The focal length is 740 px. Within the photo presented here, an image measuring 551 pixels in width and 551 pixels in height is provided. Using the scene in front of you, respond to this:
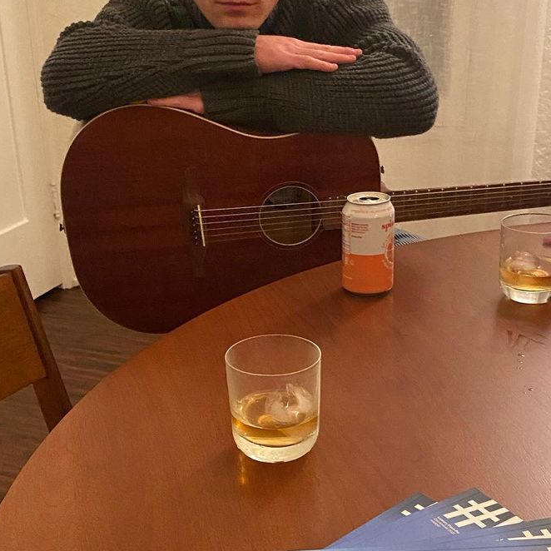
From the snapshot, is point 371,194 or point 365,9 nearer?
point 371,194

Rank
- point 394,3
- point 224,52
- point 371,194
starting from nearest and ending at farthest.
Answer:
point 371,194
point 224,52
point 394,3

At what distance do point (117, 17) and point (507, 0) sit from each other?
1.11 m

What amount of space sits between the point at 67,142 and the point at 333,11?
4.99ft

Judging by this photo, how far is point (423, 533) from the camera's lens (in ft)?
1.80

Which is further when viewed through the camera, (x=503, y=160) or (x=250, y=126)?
(x=503, y=160)

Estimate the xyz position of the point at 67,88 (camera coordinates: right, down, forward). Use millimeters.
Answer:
(-388, -348, 1360)

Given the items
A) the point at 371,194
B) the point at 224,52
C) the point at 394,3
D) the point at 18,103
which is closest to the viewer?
the point at 371,194

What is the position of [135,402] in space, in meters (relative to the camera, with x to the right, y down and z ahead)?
(-0.14, 0.13, 0.76)

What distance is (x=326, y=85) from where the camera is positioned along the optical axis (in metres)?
1.31

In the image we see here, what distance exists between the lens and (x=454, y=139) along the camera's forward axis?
2.20 metres

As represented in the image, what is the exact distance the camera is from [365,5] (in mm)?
1486

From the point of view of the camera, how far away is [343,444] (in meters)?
0.68

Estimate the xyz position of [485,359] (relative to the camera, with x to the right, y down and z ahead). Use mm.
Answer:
(231, 92, 826)

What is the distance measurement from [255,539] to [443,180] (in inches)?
71.6

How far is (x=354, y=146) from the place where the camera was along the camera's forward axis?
4.32ft

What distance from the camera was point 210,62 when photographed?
1.31 m

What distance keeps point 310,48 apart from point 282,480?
93cm

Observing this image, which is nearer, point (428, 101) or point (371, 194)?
point (371, 194)

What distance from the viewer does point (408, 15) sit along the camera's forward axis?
215 cm

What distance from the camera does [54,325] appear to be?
2.61 metres

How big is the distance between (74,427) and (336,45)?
1.04m

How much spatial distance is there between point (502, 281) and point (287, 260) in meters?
0.41
